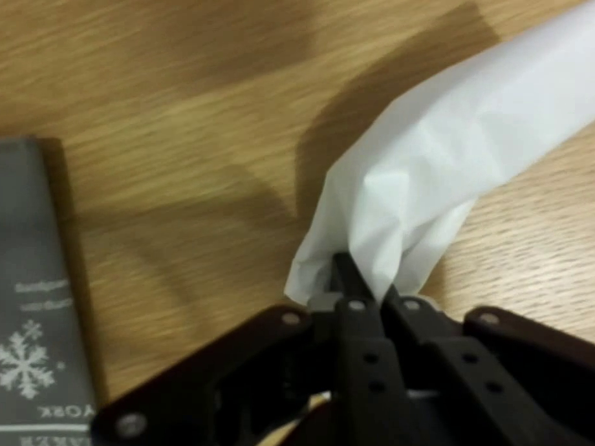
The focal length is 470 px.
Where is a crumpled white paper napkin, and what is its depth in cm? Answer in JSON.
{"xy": [432, 152], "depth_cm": 13.0}
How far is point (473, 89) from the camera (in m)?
0.13
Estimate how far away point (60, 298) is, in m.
0.16
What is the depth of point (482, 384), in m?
0.09
